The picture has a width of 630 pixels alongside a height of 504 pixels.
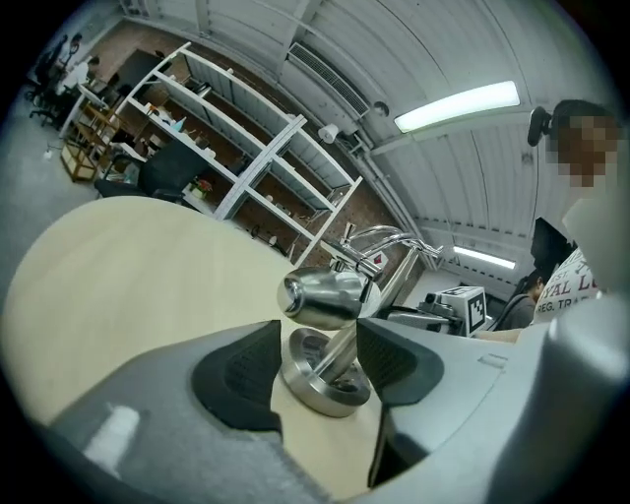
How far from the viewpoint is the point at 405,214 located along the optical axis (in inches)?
97.12

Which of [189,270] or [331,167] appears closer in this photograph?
[189,270]

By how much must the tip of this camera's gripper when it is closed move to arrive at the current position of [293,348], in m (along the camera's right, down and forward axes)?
(-0.037, 0.074, 0.059)

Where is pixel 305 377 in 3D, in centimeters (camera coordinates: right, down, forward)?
(-1.2, 14.1, 13.4)

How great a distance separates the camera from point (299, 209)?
2.088 metres

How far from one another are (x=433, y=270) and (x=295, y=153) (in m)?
4.664

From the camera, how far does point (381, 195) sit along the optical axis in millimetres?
2452

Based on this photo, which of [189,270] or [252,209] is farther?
[252,209]

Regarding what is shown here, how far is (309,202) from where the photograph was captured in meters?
2.019

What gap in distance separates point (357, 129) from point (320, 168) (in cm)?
76.7

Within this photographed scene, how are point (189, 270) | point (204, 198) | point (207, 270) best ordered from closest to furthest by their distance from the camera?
point (189, 270), point (207, 270), point (204, 198)

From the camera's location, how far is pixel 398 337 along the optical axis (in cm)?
6.3

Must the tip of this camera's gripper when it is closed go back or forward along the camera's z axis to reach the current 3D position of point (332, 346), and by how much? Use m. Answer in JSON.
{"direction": "forward", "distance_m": 0.064}

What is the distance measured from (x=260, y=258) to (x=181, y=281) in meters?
0.408

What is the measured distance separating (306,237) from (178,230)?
1973 millimetres

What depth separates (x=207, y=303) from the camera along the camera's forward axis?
0.178 m

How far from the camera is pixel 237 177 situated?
3.903ft

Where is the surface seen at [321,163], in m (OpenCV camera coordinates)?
(0.063, -1.064, 1.675)

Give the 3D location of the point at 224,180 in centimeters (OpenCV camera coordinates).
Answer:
(-117.4, -89.7, 163.1)

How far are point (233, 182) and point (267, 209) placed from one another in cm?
62.3

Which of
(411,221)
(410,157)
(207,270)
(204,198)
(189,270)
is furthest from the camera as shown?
(411,221)

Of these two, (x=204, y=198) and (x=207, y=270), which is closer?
(x=207, y=270)

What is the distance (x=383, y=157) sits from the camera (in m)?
2.093

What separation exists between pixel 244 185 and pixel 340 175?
3.551 feet

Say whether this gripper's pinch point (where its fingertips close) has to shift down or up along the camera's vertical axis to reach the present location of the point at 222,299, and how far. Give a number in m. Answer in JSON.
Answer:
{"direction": "down", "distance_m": 0.028}

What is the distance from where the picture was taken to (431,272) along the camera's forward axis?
148.00 inches

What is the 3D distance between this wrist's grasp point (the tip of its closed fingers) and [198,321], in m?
0.157
